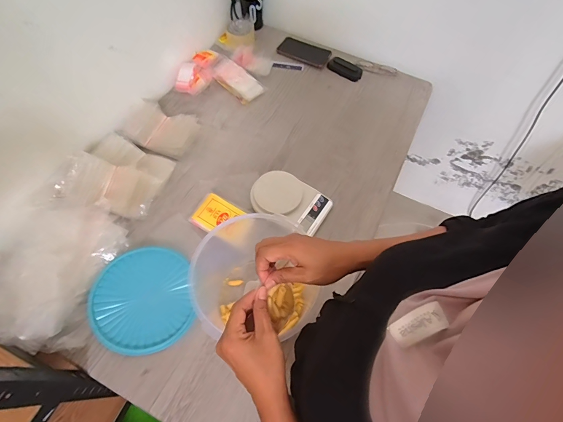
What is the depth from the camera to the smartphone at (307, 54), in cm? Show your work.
Edges: (279, 44), (328, 61)
True span across the view ~ 16.2 cm
Span in the image = sqrt((328 - 279)**2 + (61 - 44)**2) = 52 px
Focal length ~ 320 px
Distance from the camera = focal length * true span / span in the image = 320 * 16.2 / 52 = 99.7 cm
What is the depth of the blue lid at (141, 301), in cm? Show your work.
Edges: (143, 247), (143, 355)
True span across the view ~ 21.9 cm
Span in the image = 355 - 247 = 108 px
Distance from the camera = focal length * true span / span in the image = 320 * 21.9 / 108 = 64.9 cm
